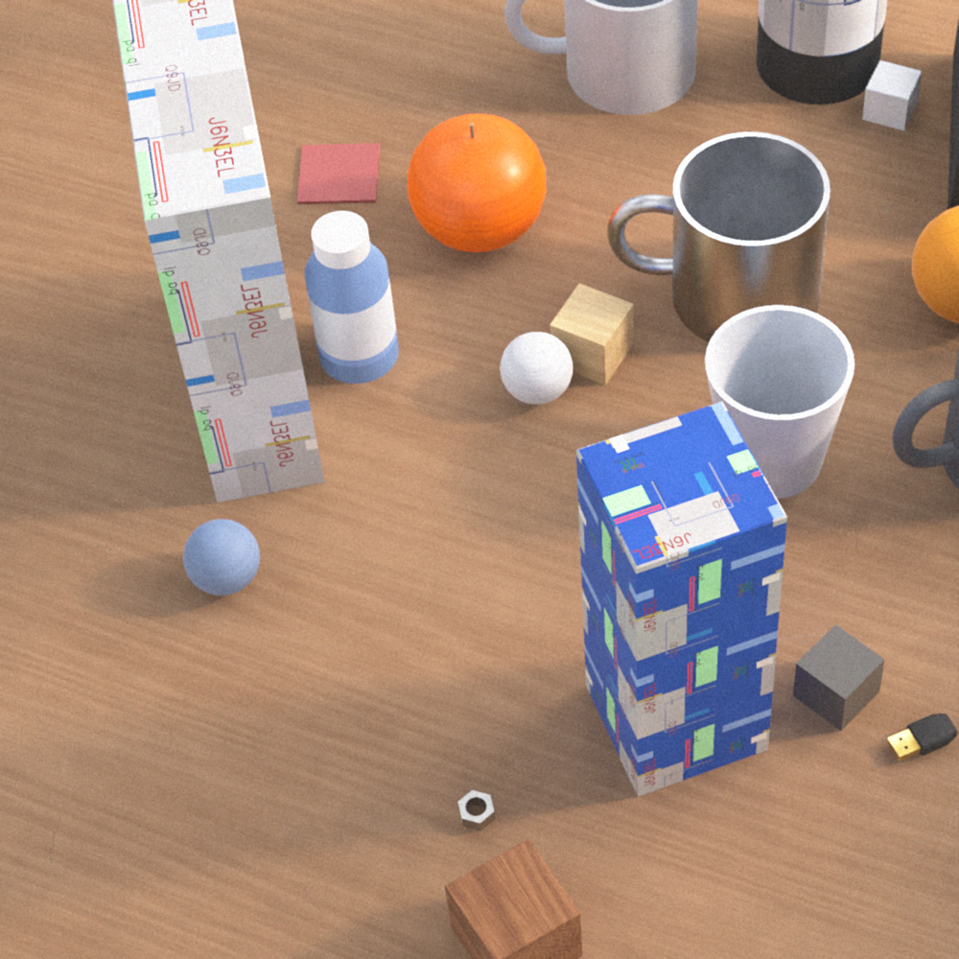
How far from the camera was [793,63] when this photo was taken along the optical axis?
1.374 meters

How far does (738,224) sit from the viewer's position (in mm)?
1318

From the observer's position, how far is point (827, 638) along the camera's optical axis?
1131 millimetres

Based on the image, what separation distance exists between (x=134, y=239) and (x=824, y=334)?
427 millimetres

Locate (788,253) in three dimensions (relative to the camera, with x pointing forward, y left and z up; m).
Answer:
(1.223, -0.165, 0.121)

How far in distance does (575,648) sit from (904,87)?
42.4cm

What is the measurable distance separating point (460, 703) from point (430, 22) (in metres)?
0.505

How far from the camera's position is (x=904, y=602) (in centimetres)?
117.7

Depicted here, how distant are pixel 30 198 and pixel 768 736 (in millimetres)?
574

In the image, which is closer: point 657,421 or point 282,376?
point 282,376

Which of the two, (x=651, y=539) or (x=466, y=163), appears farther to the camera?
(x=466, y=163)

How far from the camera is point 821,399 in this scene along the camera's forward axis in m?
1.214

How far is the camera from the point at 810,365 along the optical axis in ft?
3.965

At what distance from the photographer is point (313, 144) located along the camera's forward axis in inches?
55.10

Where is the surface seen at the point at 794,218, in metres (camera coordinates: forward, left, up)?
(1.296, -0.178, 0.148)

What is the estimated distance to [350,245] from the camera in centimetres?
121.1

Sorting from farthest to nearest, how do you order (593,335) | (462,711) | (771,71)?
(771,71) > (593,335) > (462,711)

